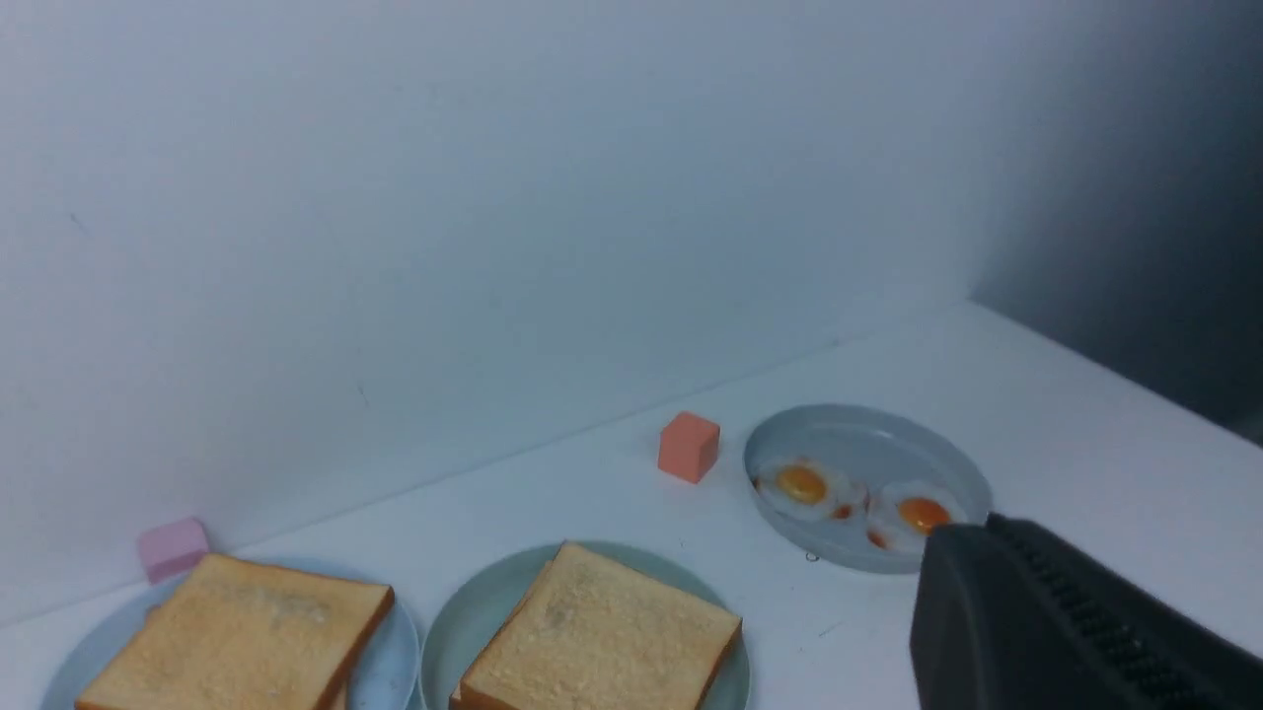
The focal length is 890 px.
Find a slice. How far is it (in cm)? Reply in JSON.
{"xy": [252, 642], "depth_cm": 47.3}
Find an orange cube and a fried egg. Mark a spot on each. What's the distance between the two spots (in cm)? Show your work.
Orange cube: pixel (691, 435), depth ≈ 67.4 cm
Fried egg: pixel (914, 506), depth ≈ 66.0 cm
Offset in the image plane ≈ 17.2 cm
Depth offset = 67.4 − 66.0 = 1.4 cm
Distance = √(offset in the image plane² + depth offset²) = √(17.2² + 1.4²) = 17.3 cm
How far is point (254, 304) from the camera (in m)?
0.53
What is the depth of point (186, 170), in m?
0.47
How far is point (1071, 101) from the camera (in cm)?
89.8
